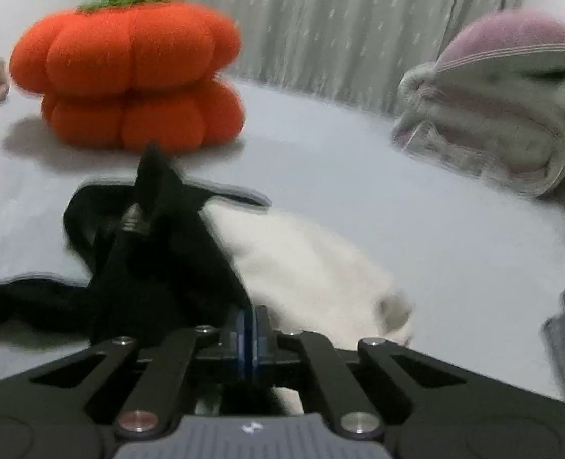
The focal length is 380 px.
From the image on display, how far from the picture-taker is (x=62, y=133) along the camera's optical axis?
48.7cm

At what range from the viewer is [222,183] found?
494 millimetres

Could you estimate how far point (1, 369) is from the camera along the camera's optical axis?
17.1 cm

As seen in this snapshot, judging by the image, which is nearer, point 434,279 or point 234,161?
point 434,279

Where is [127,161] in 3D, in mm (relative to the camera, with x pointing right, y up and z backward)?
(-216, 95, -489)

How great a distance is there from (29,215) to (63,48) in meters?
0.23

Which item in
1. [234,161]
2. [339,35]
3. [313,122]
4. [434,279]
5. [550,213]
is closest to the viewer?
[434,279]

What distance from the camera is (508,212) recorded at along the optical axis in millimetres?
649

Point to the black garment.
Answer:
[166,270]

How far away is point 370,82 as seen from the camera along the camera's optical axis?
2.21m

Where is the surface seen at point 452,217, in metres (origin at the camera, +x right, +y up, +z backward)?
(0.270, 0.018, -0.555)

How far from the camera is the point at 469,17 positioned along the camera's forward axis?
1862 millimetres

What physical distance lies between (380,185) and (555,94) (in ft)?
2.00

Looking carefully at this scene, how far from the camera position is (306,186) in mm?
541

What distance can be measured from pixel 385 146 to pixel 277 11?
1764 mm

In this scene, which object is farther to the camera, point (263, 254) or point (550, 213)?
point (550, 213)

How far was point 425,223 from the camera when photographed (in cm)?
51.3

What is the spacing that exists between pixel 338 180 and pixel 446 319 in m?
0.33
